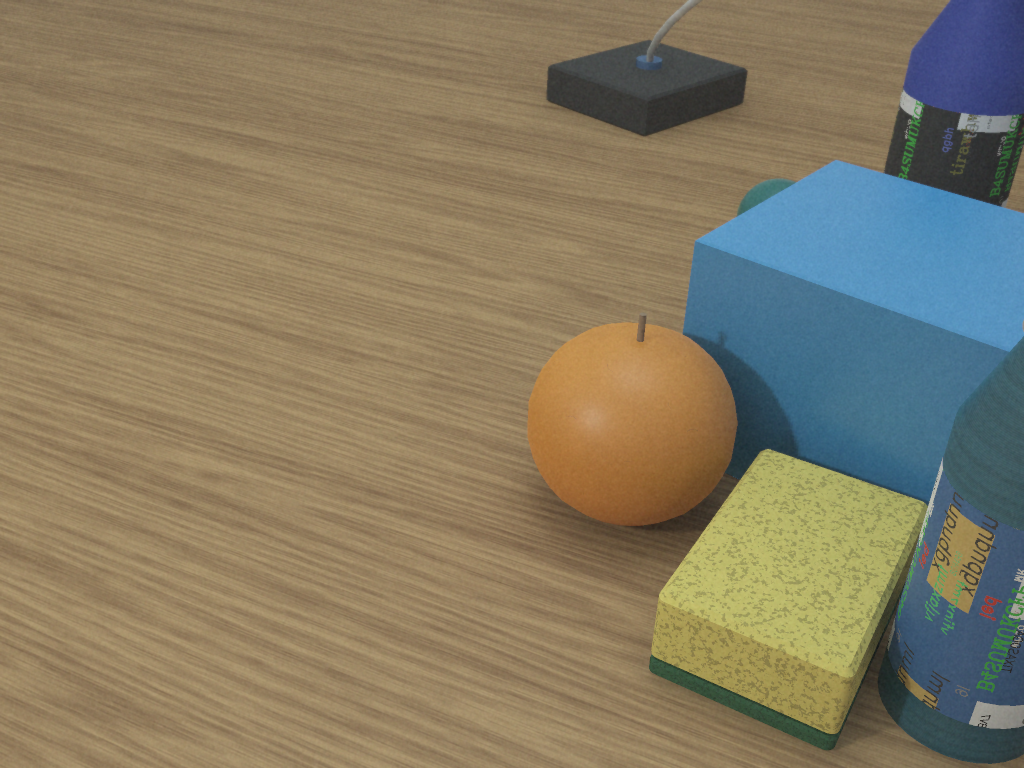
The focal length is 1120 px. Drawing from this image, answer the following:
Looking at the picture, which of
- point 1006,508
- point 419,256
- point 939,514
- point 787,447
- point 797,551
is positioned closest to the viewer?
point 1006,508

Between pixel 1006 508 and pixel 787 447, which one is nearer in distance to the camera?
pixel 1006 508

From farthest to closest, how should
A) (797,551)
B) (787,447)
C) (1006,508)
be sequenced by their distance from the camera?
(787,447), (797,551), (1006,508)

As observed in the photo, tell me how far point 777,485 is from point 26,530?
26.2cm

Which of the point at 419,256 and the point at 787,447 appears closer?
the point at 787,447

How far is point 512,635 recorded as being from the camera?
14.13 inches

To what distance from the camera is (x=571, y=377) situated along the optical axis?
1.241 feet

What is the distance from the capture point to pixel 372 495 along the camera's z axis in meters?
0.417

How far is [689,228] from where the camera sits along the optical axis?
63.0 centimetres

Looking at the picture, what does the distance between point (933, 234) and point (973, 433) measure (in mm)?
148

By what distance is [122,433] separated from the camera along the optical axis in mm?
445

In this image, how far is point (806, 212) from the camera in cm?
42.4

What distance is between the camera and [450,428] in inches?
17.94

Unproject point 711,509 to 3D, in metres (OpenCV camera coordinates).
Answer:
(0.074, 0.047, 0.417)

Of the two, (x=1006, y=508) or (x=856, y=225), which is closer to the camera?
(x=1006, y=508)

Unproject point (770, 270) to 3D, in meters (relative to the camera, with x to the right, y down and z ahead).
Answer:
(0.089, -0.039, 0.385)

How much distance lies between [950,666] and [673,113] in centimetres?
52.2

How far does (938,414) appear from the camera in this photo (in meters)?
0.365

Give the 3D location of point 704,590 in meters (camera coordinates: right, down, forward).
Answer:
(0.057, 0.061, 0.332)

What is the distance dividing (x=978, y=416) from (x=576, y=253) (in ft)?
1.092

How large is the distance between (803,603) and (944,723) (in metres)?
0.051

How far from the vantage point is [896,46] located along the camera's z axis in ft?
3.161

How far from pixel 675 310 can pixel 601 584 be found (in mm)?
203
